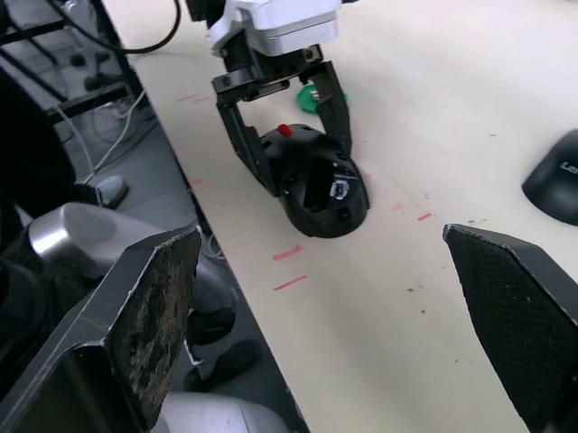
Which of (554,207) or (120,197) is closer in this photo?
(554,207)

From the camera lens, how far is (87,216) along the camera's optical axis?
0.408 meters

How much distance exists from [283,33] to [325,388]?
0.580 ft

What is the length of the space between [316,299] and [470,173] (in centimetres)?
15.3

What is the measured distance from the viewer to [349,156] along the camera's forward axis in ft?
0.837

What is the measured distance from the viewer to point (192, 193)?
0.266 meters

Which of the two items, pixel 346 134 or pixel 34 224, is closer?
pixel 346 134

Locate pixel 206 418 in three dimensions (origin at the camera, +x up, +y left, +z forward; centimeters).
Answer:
(-19.2, 7.5, 32.0)

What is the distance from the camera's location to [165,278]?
0.245 feet

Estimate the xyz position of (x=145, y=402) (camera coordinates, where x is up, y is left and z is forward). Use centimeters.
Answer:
(-3.6, 2.7, 6.5)

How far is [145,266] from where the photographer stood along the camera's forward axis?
0.220 feet

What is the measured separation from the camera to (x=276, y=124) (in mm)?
309

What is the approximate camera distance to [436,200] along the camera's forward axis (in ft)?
0.808

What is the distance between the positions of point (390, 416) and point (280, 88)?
0.215 m

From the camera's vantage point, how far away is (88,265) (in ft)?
1.245

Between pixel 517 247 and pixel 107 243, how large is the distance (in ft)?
1.372

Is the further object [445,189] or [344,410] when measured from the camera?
[445,189]
